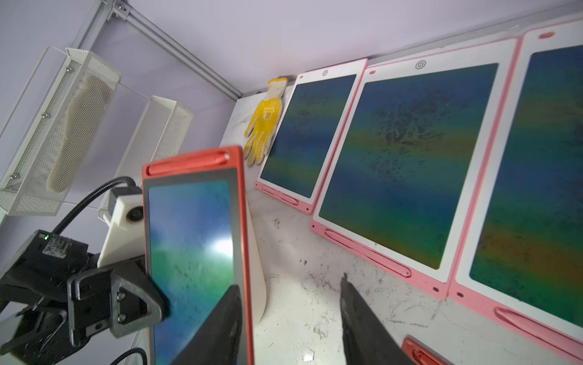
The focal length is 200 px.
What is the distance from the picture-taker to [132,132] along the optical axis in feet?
1.936

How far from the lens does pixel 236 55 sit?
0.578m

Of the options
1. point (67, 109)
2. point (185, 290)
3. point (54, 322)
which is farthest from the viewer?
point (67, 109)

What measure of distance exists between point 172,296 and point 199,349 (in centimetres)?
16.8

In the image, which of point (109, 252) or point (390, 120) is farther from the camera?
point (390, 120)

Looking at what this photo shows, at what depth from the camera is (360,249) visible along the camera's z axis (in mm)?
278

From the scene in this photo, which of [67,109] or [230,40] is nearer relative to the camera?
[67,109]

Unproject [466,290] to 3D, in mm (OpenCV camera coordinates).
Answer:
(173, 101, 198)

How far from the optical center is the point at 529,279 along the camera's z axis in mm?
175

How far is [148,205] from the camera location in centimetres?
21.5

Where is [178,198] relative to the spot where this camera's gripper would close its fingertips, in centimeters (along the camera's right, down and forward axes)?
(-10.2, -3.4, 9.5)

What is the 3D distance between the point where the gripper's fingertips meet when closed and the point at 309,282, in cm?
24.4

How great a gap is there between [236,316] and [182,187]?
0.426 feet

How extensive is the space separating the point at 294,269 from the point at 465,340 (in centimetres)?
21.6

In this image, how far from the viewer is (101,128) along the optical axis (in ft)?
1.791

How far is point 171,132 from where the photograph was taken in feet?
1.761

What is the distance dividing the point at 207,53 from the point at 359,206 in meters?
0.623

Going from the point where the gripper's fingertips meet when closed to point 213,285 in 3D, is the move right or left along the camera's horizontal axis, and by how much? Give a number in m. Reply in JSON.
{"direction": "left", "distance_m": 0.062}

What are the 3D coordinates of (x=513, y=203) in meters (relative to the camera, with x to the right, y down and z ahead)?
(0.216, 0.022, 0.195)

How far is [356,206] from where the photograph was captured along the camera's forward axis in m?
0.300

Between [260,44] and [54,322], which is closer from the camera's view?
[54,322]

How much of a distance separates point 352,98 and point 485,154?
21.1 cm

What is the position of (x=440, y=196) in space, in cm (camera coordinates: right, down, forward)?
(17.6, 1.9, 23.5)

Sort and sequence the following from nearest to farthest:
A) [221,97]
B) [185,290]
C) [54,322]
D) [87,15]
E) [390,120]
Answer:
1. [185,290]
2. [54,322]
3. [390,120]
4. [87,15]
5. [221,97]

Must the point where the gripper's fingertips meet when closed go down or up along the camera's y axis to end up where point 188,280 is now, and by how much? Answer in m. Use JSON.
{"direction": "down", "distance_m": 0.035}

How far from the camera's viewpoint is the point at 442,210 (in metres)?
0.230

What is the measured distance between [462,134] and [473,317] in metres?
0.179
